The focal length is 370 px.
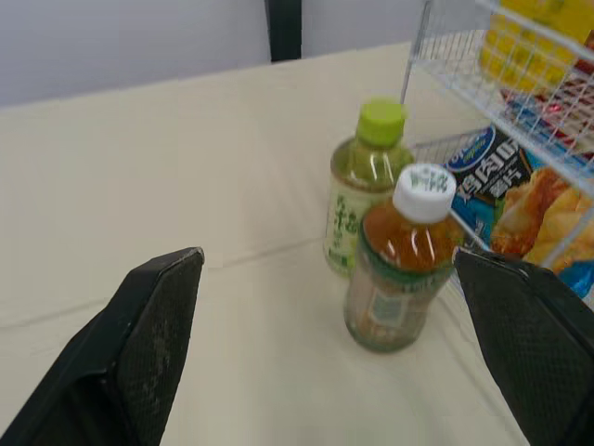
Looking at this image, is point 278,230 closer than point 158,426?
No

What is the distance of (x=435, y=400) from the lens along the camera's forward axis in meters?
0.25

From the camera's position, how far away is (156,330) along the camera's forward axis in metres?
0.07

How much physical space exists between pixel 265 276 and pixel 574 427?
0.28 m

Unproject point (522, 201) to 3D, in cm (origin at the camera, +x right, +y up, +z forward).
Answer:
(17.4, 1.7, 28.0)

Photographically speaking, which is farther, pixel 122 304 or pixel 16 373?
pixel 16 373

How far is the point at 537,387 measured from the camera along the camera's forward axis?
68mm

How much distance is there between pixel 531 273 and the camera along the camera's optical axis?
0.07 meters

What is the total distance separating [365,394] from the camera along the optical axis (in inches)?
10.18

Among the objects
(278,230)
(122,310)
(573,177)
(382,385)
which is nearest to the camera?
(122,310)

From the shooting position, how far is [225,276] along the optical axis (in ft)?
1.09

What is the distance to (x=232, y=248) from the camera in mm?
354

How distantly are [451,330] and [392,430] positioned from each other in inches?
3.65

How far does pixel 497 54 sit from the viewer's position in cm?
25.0

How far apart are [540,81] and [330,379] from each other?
25.2 centimetres

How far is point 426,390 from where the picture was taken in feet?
0.85

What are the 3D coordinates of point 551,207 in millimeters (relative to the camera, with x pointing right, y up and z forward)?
(186, 11, 265)

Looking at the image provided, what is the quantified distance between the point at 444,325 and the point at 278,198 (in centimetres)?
20.9

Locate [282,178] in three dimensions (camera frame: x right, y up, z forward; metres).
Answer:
(-0.019, 0.051, 0.425)

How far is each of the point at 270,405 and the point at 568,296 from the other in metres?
0.23

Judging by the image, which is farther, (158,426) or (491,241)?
(491,241)

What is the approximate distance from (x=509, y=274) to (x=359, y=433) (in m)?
0.21

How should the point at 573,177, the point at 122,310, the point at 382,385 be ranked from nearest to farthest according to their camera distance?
the point at 122,310
the point at 573,177
the point at 382,385
